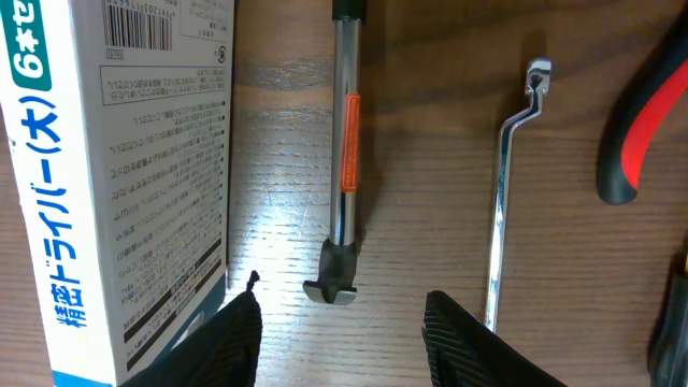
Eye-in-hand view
Input: Distance of the point at 39,154 from the lens? A rough figure will do. Don't use digits.
Output: Eight centimetres.
Input: Which of the point at 260,201 and the point at 156,237 is at the front, depth-wise?
Output: The point at 156,237.
Input: how far is it the point at 260,201 to the point at 576,304
A rough figure will do. Don't use digits.
Output: Seventeen centimetres.
Input: What margin of depth does the point at 576,304 have over the point at 599,98? A rough figure will do. Don't use digits.
Output: Three centimetres.
Input: Checking: how far is the point at 328,153 from my camera right now? A rough figure will do. Don't use digits.
Output: Sixteen centimetres.
